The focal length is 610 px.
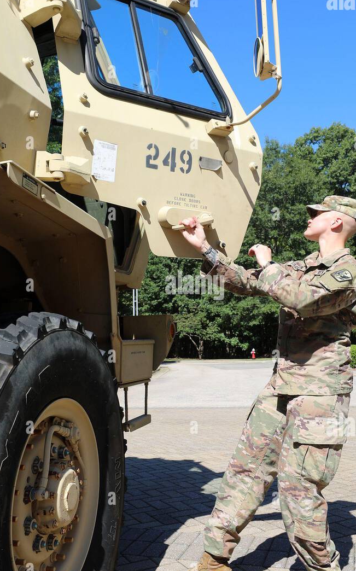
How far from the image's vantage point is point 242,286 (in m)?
3.32

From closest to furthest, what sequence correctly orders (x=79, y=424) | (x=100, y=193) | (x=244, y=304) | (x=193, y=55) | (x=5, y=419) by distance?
(x=5, y=419) < (x=79, y=424) < (x=100, y=193) < (x=193, y=55) < (x=244, y=304)

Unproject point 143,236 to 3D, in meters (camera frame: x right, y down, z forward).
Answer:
(-0.19, -0.27, 3.39)

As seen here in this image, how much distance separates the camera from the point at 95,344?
263 centimetres

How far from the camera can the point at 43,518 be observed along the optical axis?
2.29 metres

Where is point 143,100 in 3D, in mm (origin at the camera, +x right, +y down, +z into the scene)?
(-189, -1021, 3420)

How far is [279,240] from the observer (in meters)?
35.9

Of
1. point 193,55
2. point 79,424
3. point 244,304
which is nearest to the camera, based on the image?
point 79,424

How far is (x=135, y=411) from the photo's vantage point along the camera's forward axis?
1165cm

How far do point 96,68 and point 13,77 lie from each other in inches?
31.6

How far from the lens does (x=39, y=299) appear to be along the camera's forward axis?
121 inches

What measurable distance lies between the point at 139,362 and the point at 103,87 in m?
1.56

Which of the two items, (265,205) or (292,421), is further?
(265,205)

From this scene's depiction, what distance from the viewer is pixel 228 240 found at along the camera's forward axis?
147 inches

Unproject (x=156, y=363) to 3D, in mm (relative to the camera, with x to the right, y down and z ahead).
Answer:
(-140, 511, 3985)

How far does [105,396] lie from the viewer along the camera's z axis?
268 cm

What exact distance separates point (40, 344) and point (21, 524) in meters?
0.65

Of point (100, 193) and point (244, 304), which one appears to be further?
point (244, 304)

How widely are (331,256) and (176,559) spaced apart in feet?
6.75

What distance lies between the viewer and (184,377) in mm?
21136

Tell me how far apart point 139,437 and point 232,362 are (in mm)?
22288

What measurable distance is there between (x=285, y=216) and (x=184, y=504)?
31.7 metres

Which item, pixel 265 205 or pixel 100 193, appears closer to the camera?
pixel 100 193
